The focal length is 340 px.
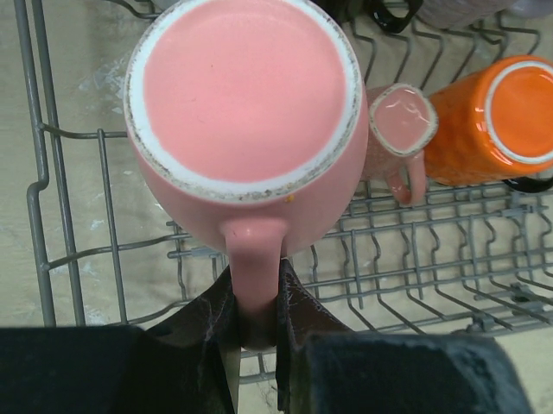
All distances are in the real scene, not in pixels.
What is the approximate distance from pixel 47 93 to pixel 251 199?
0.247 metres

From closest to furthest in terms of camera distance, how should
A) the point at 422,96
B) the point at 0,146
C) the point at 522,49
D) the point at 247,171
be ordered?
the point at 247,171, the point at 422,96, the point at 0,146, the point at 522,49

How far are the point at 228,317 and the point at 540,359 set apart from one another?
402 millimetres

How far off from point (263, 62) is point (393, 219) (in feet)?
0.864

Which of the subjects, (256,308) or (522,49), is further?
(522,49)

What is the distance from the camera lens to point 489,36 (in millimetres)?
317

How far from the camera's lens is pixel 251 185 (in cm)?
7.5

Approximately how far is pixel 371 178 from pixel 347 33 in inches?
5.49

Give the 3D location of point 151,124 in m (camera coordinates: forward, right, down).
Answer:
(0.076, -0.029, -0.019)

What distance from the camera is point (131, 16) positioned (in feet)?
0.918

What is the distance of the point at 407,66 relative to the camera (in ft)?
1.015

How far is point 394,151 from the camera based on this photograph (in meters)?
0.211

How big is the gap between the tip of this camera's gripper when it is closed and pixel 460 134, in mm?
177

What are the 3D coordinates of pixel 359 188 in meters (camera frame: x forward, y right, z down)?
(0.309, 0.072, -0.020)

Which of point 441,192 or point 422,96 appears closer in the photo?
point 422,96

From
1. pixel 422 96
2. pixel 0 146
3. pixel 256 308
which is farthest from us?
pixel 0 146

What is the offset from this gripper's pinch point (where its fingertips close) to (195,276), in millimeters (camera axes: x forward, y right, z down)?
(147, -67, 34)

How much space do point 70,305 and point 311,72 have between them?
11.92 inches

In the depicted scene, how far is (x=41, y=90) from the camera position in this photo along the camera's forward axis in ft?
0.902

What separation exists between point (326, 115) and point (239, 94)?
21mm

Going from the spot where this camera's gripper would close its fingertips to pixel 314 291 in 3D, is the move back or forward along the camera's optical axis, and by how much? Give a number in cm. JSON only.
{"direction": "forward", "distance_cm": 16.0}

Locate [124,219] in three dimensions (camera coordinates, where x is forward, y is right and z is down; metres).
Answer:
(0.288, -0.134, 0.008)

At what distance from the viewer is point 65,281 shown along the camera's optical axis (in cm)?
28.5

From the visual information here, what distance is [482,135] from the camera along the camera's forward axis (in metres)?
0.222

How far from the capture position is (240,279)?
9.3 cm

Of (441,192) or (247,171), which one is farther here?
(441,192)

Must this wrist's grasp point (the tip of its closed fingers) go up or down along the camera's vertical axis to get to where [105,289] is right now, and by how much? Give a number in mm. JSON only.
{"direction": "down", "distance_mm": 44}
